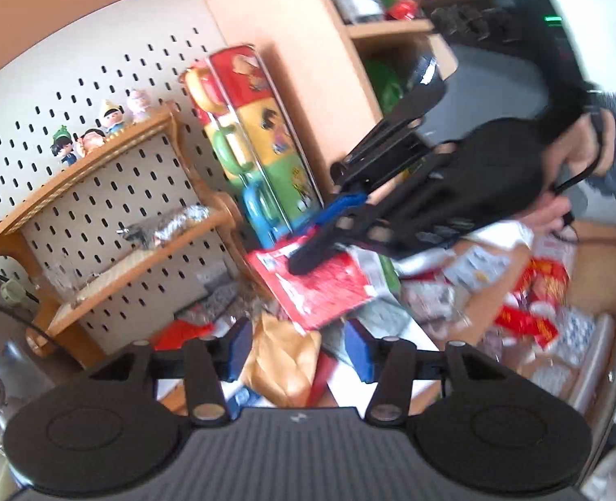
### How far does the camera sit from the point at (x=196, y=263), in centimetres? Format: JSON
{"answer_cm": 42.4}

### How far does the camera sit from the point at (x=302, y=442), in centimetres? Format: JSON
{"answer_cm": 4.8}

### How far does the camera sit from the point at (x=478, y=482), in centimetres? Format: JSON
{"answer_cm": 3.4}

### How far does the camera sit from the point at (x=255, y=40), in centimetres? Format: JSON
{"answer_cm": 31.9}

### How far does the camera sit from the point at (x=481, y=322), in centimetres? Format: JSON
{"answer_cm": 27.4}

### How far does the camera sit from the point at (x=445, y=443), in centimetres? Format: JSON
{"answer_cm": 4.4}

